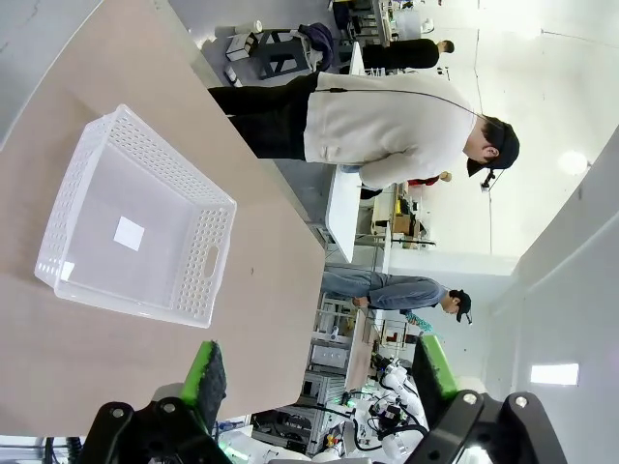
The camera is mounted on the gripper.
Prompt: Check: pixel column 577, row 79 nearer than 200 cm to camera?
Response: Nope.

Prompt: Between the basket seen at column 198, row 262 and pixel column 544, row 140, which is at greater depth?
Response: Pixel column 544, row 140.

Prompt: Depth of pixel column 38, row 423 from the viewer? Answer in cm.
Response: 27.7 cm.

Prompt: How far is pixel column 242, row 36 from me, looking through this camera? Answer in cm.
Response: 206.6 cm.

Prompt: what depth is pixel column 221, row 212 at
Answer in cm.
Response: 56.1 cm.

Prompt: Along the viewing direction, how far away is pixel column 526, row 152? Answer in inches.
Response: 158.3 in.

